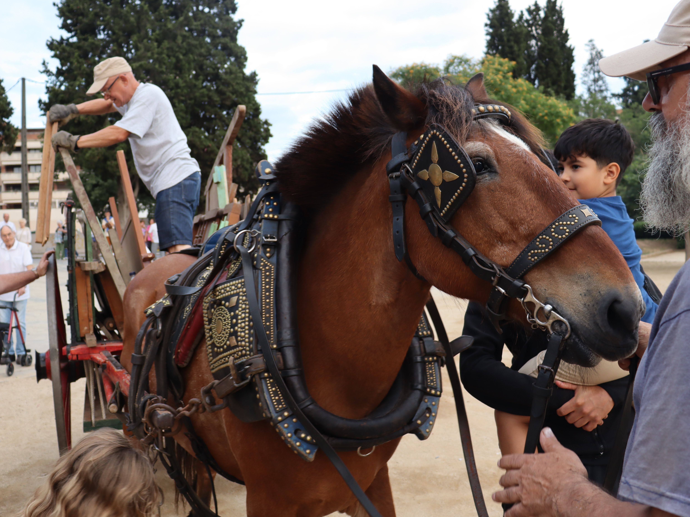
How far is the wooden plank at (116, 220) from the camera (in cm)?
434.4
